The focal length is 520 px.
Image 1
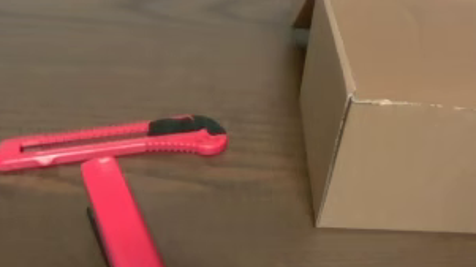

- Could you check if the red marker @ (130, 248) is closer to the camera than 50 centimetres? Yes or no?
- Yes
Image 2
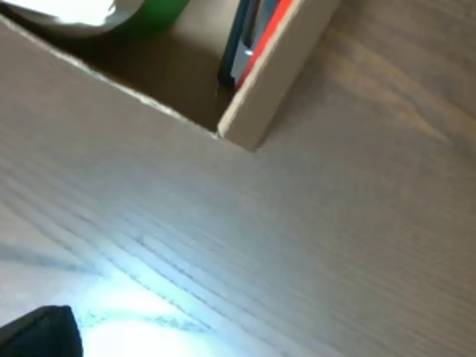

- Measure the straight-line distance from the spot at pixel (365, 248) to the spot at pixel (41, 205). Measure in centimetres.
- 21.8 centimetres
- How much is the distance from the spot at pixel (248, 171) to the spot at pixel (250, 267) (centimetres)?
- 6.3 centimetres
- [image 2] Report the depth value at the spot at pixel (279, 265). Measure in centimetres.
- 34.5 centimetres
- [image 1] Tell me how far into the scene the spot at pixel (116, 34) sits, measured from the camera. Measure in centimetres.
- 47.2 centimetres
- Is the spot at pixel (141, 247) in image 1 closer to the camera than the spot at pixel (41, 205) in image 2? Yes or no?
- Yes
